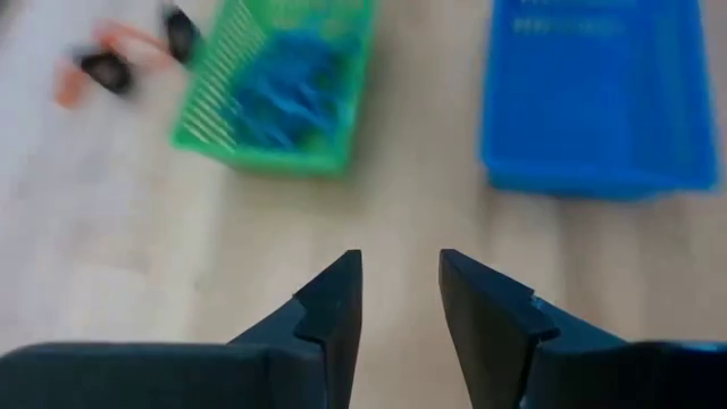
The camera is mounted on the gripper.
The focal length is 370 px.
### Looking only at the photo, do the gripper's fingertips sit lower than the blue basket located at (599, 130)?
Yes.

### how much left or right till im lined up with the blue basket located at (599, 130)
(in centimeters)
Roughly 14.9 centimeters to the right for the blue basket located at (599, 130).

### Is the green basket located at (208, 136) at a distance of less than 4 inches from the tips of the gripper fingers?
No

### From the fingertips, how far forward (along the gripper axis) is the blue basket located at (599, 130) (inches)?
The blue basket located at (599, 130): 6.2 inches.

